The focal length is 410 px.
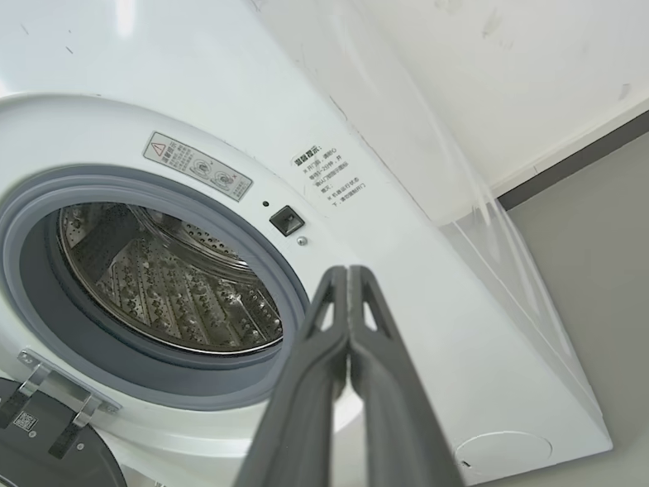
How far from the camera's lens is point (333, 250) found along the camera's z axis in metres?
0.353

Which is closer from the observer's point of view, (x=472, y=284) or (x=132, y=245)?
(x=472, y=284)

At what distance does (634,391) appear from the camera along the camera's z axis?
1.635 feet

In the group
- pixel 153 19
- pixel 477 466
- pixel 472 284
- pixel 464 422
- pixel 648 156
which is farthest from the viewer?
pixel 648 156

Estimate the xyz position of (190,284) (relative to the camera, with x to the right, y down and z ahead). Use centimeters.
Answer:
(-27.0, 8.2, 83.2)

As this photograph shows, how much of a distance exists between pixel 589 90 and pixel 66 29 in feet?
2.837

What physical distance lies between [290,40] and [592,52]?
739 mm

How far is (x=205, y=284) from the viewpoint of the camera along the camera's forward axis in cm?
83.4

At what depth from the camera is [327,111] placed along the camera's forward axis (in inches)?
10.54

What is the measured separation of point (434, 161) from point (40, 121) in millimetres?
368

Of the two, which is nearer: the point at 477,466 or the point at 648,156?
the point at 477,466

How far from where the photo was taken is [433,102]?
842 millimetres

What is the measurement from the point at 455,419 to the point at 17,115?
1.635 feet

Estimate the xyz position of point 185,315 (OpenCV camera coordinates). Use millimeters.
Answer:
(-269, 140, 797)

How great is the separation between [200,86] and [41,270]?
346mm

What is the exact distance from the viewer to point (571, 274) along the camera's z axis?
0.698m

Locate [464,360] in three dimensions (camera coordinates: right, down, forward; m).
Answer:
(0.136, 0.113, 0.387)

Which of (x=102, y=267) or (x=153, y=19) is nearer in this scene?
(x=153, y=19)

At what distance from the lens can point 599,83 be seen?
76.1 centimetres

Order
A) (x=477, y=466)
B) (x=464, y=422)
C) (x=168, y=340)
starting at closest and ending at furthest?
(x=464, y=422) → (x=477, y=466) → (x=168, y=340)

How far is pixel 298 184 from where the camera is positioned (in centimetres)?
30.0

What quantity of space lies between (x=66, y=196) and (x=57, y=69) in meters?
0.115

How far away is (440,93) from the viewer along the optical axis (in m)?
0.831
